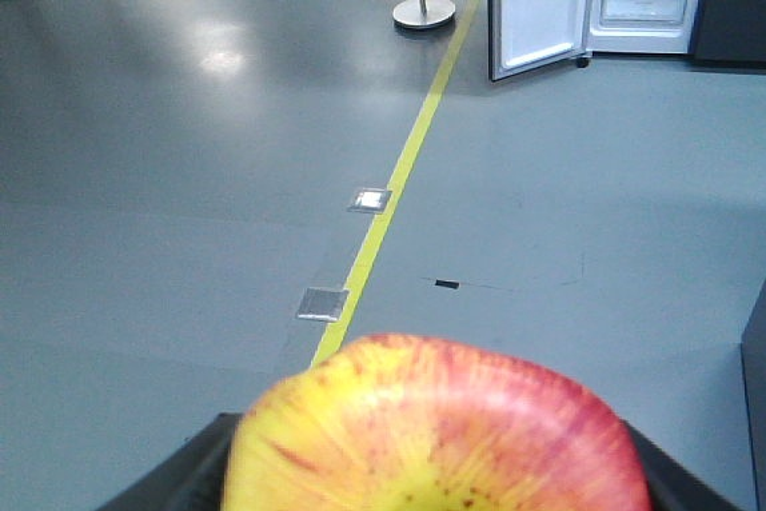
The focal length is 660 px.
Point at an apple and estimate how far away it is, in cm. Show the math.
Location: (434, 495)
Edges: (224, 487), (646, 487)
Size in the image = 646 - 224 = 422 px
Actual size ≈ 5.9 cm
Depth = focal length × actual size / size in the image = 660 × 5.9 / 422 = 9.2 cm
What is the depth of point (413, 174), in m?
2.100
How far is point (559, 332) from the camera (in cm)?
159.2
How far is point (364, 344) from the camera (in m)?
0.104
